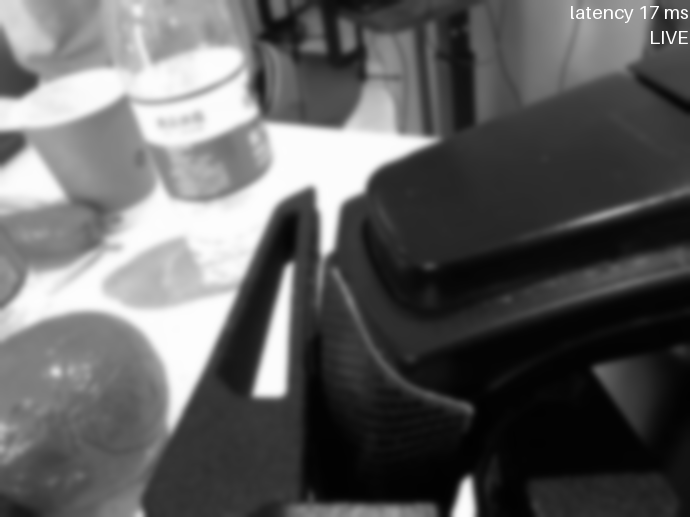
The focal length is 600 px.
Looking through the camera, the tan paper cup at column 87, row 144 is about 37.3 cm away.
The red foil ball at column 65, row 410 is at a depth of 22.1 cm.
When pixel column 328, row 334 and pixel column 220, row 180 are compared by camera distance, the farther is pixel column 220, row 180.
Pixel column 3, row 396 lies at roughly 22.2 cm from the camera.
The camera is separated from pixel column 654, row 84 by 8.4 cm.
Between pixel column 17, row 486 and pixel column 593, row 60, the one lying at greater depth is pixel column 593, row 60.
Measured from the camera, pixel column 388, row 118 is 162.3 cm away.
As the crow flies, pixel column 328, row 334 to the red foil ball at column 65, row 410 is 17.5 cm.
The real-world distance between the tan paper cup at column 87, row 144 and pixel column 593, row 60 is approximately 141.5 cm.
